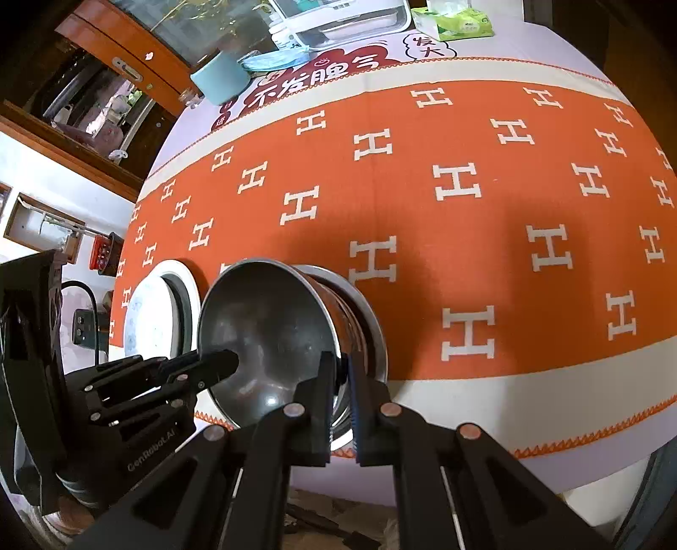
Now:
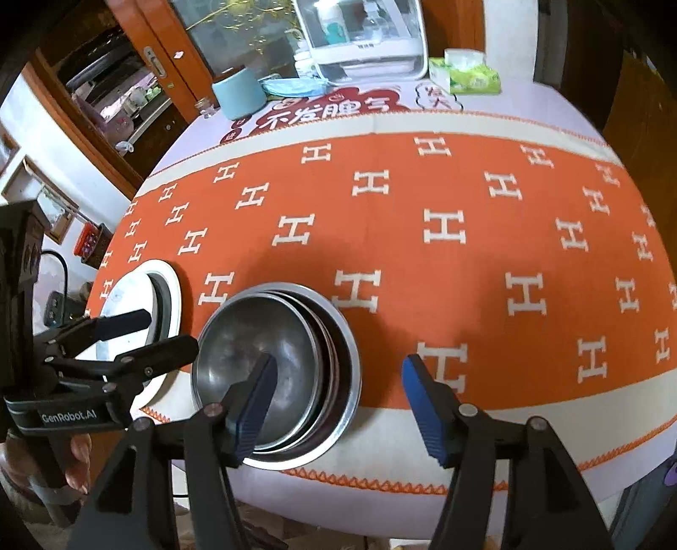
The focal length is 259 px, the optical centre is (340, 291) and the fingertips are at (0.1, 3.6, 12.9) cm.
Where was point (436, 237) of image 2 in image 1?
[450, 194]
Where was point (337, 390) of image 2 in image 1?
[366, 368]
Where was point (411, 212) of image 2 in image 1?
[419, 170]
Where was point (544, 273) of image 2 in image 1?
[566, 223]
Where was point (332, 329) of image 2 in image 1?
[351, 308]
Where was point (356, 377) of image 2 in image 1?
[381, 351]
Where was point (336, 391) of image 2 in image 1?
[366, 369]
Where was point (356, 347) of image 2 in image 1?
[377, 321]
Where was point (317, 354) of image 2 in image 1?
[337, 334]
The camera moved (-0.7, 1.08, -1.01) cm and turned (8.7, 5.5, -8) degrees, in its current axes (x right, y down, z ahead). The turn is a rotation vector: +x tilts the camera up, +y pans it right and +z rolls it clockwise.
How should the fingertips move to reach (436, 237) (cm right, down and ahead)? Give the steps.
Match in image 1: (450, 194)
Lens distortion: too large to triangulate
Estimated depth ~ 24.9 cm
Right of the camera ~ 9.9 cm
Down from the camera ~ -5.6 cm
From the fingertips = (right, down, depth) - fingertips = (9.9, -5.6, 24.9) - (0.1, 3.6, 12.9) = (9.8, -9.2, 12.0) cm
Would closing now pinch that exact spot? no
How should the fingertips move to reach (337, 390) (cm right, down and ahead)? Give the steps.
Match in image 1: (366, 368)
Lens distortion: small
Corrected for the turn = (366, 368) rotated by (-8.7, -5.5, 8) degrees = (327, 414)
Disparity in y = 414 - 390 = 24 px
Pixels from centre = 414 - 291 = 123 px
Depth = (focal length * move down - pixels from centre * move ahead) / disparity = (259 * 1.08 - 123 * (-1.01)) / 24 = (279.72 - (-124.23)) / 24 = 403.95 / 24 = 16.8 cm
Right of the camera ~ -0.2 cm
Down from the camera ~ 6.7 cm
From the fingertips = (right, down, depth) - fingertips = (-0.2, 6.7, 16.8) - (0.1, 3.6, 12.9) = (-0.3, 3.1, 3.9) cm
Would closing now pinch that exact spot? no
